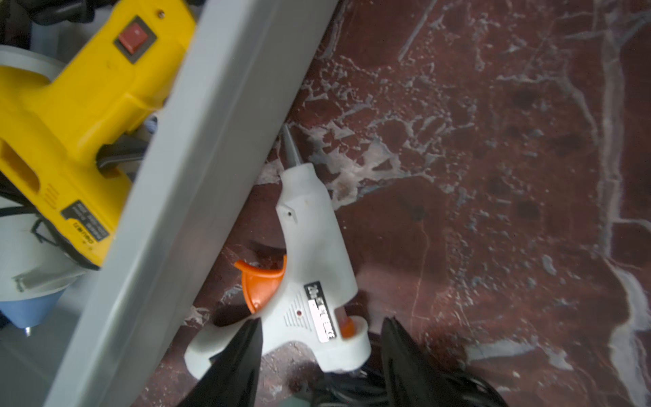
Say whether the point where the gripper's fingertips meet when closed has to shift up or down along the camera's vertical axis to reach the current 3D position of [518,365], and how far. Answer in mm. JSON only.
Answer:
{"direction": "down", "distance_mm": 32}

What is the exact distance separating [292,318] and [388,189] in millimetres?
85

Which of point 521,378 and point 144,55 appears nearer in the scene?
point 144,55

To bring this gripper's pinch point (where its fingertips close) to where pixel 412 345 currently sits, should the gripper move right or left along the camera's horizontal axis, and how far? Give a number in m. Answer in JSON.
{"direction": "right", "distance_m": 0.030}

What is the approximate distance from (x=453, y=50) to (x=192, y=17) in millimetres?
127

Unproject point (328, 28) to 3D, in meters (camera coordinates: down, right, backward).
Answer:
(-0.093, 0.005, -0.132)

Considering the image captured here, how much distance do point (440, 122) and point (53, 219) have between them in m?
0.197

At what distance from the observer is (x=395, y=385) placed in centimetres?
8.1

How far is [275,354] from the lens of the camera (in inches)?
5.92

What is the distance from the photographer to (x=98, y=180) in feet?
0.355

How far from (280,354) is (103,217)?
123 millimetres

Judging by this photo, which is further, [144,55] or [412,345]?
[144,55]

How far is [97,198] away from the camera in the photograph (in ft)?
0.349

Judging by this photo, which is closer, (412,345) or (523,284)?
(412,345)

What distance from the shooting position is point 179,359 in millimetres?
165

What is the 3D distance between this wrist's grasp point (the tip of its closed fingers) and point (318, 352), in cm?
3.8

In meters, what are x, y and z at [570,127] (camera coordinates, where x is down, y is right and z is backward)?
(-0.034, 0.123, -0.112)

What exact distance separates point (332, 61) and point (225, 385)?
5.72 inches

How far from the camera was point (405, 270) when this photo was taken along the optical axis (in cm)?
13.1

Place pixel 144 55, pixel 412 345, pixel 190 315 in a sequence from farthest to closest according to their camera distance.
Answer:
pixel 190 315 > pixel 144 55 > pixel 412 345

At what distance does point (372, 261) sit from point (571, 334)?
0.104 metres

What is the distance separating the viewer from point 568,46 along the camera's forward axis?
111 mm

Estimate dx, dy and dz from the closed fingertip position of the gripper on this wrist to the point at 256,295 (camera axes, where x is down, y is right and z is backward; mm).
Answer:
(3, -39, -42)

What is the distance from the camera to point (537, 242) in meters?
0.117

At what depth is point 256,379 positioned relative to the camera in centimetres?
9.1

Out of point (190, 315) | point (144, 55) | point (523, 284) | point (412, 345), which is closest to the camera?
point (412, 345)

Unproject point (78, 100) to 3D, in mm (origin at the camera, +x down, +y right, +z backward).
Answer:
(-40, -104, -98)
